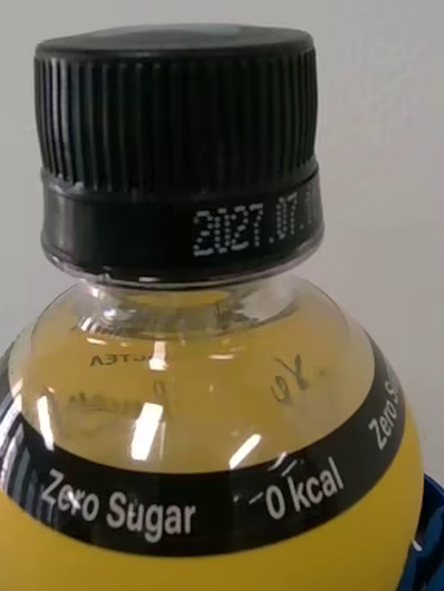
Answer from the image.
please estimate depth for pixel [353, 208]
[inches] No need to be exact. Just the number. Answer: 8
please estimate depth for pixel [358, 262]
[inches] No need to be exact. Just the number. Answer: 8
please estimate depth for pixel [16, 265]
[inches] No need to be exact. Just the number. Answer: 11
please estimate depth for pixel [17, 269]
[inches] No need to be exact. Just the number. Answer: 11
